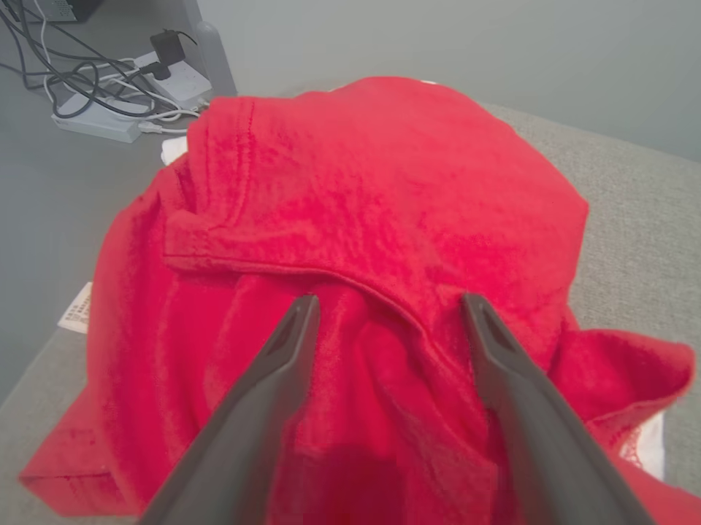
which nearer the power strip at (98, 120) vs pixel (570, 20) ... Pixel (570, 20).
the grey metal leg at (210, 50) depth estimate ... 57.0 cm.
distant one of pixel (60, 114), pixel (86, 33) ... Pixel (86, 33).
range offset pixel (520, 99) behind pixel (93, 464) ... 31.2 cm.
